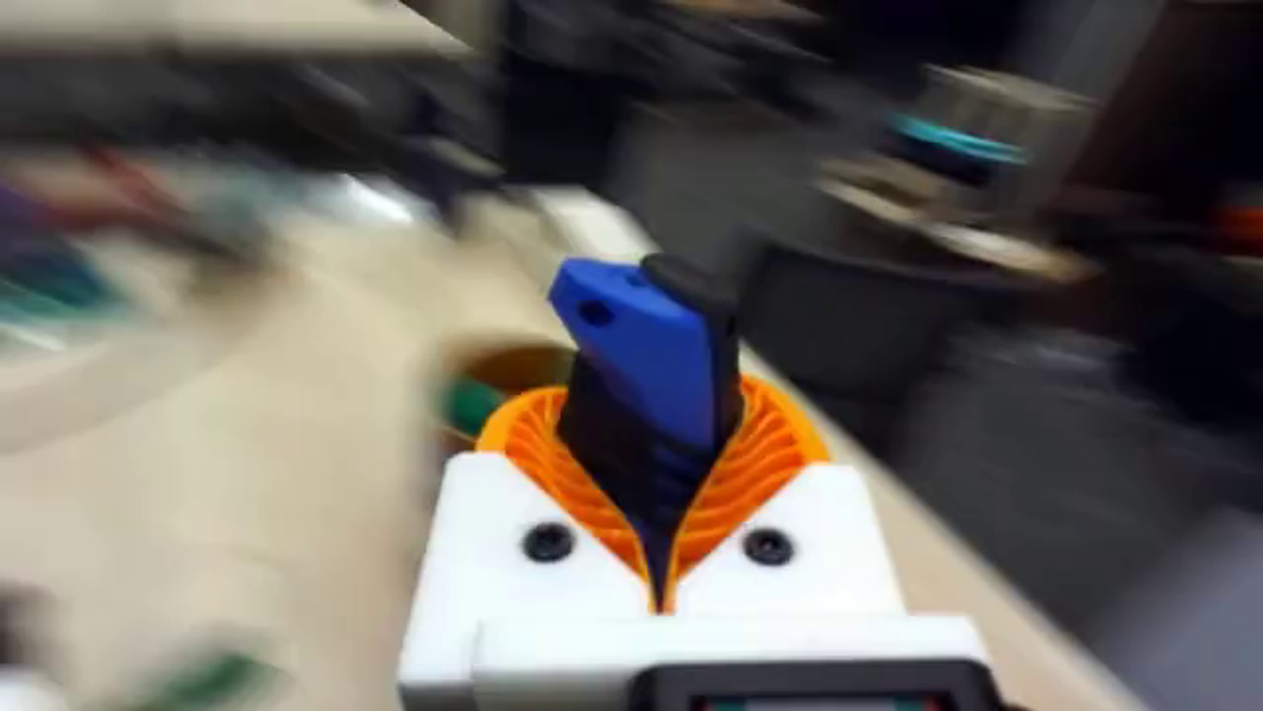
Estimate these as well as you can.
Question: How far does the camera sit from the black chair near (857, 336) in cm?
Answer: 117.2 centimeters

